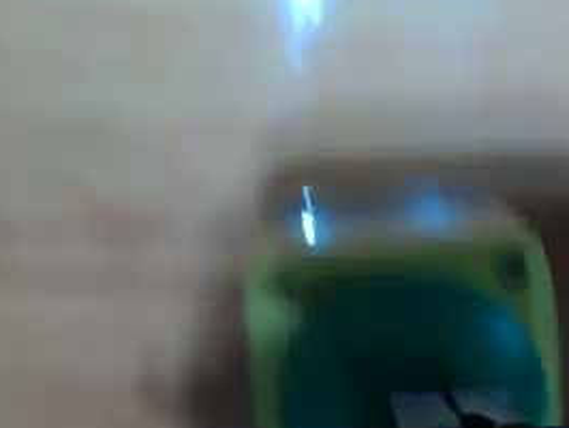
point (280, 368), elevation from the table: 96 mm
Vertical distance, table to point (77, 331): 0 mm
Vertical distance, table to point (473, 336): 103 mm
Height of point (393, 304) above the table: 100 mm
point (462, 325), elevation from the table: 102 mm
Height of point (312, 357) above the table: 99 mm
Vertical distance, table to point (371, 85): 0 mm
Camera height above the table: 288 mm
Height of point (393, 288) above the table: 99 mm
